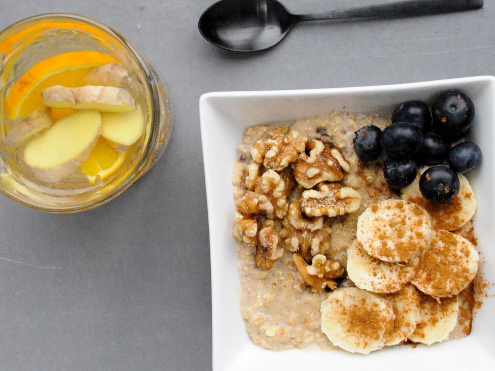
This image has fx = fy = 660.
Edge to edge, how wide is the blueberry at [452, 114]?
17 mm

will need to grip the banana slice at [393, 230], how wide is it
26 mm

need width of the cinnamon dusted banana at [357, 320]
26 mm

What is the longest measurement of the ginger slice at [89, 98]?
37 mm

